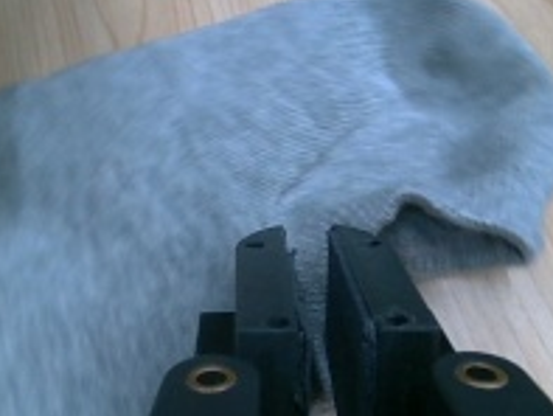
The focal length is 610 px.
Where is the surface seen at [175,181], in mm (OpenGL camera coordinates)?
(-18, 5, -106)

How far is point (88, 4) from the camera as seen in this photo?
0.15m

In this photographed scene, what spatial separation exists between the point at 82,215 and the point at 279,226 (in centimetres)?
3.2

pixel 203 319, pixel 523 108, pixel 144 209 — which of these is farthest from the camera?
pixel 523 108

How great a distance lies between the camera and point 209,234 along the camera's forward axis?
0.332ft

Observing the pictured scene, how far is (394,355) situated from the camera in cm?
6.9

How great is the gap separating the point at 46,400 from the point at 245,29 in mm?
90

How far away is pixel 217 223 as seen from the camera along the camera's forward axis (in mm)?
103

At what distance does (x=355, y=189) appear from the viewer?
0.367 ft

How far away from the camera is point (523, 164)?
0.12m

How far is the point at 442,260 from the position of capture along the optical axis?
0.11 m

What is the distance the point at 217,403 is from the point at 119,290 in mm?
39

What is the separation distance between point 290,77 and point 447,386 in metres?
0.08

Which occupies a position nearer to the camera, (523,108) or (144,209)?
(144,209)

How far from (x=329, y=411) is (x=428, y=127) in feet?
0.22

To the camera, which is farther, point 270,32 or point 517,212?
point 270,32

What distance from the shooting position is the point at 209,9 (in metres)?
0.15

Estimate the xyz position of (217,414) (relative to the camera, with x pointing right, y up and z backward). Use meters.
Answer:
(-0.006, -0.020, -0.059)

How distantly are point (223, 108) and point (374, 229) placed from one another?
39 millimetres

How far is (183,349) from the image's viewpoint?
92 millimetres

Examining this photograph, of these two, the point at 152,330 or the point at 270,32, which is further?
the point at 270,32

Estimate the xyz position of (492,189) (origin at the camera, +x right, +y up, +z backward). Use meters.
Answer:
(0.041, 0.003, -0.118)

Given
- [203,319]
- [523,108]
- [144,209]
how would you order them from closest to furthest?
[203,319] → [144,209] → [523,108]
